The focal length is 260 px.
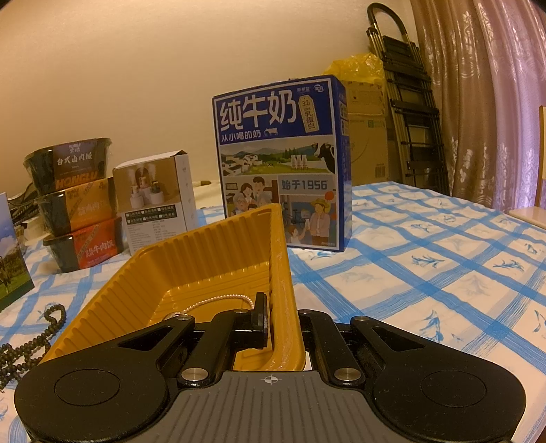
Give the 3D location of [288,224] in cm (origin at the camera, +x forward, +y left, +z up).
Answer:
(44.5, -2.6, -0.6)

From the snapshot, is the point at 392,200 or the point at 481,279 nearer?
the point at 481,279

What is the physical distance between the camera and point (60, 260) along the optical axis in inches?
15.58

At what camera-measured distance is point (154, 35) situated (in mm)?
992

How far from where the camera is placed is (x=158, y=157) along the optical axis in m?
0.45

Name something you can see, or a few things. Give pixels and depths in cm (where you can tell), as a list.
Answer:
- blue milk carton (281, 163): 42.0 cm
- pearl strand (217, 298)
- stepladder (410, 111): 136.9 cm

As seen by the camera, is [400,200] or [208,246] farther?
[400,200]

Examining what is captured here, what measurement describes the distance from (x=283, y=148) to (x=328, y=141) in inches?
2.94

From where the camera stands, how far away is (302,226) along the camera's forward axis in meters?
0.43

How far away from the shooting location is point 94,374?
0.139ft

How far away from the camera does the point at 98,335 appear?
0.18 meters

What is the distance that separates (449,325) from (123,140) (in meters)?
1.37

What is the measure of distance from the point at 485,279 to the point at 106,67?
62.97 inches

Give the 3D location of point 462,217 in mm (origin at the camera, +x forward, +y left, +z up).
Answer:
(522, -469, 18)

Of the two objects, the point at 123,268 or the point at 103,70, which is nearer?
the point at 123,268

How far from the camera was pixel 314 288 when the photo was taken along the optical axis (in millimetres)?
318

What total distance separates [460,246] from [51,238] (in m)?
0.79

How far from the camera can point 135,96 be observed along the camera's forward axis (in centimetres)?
105.5
